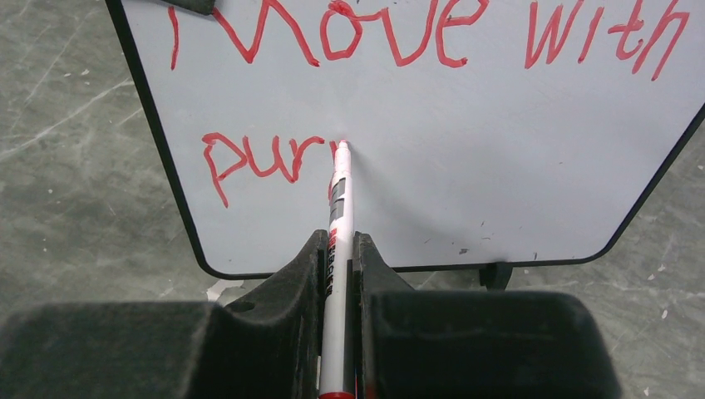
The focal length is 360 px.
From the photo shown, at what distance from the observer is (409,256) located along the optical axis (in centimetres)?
25.6

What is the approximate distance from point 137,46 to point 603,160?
0.254 metres

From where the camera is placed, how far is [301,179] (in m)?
0.210

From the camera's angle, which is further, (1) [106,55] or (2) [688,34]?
(1) [106,55]

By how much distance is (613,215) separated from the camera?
244 mm

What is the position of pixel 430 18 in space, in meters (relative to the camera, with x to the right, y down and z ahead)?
(0.031, -0.079, 0.158)

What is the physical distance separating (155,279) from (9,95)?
0.635ft

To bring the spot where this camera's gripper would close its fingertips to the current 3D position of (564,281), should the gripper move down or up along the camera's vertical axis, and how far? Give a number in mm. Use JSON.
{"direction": "down", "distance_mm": 52}

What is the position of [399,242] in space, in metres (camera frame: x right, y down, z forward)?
(0.027, 0.030, 0.247)

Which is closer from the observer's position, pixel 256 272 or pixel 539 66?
pixel 539 66

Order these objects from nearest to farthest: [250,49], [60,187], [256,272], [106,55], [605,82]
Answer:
[250,49]
[605,82]
[256,272]
[60,187]
[106,55]

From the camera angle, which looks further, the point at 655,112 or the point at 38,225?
the point at 38,225

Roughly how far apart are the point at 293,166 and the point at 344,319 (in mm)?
113

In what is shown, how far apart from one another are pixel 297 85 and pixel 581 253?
0.772 feet

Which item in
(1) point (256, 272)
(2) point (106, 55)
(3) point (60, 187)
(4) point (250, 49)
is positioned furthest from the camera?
(2) point (106, 55)

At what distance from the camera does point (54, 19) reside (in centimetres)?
30.6

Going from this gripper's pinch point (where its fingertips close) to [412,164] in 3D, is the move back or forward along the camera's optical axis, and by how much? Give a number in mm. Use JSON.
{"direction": "forward", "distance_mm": 58}

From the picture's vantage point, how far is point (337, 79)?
17.3cm

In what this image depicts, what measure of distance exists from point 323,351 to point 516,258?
0.670 ft

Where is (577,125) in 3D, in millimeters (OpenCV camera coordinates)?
(121, -40, 198)

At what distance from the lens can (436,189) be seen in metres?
0.221

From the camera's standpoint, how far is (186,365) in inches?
1.37

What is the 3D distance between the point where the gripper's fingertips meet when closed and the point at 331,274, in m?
0.026

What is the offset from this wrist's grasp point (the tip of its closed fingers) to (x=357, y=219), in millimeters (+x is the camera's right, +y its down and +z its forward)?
(5, -5, 82)

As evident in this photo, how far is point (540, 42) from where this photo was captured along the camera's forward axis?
168mm

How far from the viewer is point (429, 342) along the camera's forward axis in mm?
32

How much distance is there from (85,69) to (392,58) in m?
0.282
